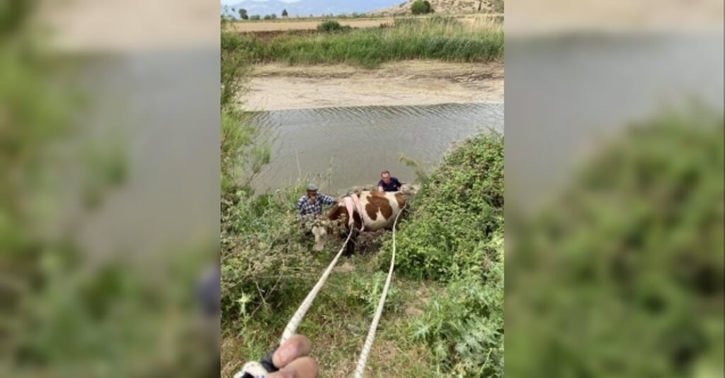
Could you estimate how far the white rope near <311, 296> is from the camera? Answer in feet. 16.4
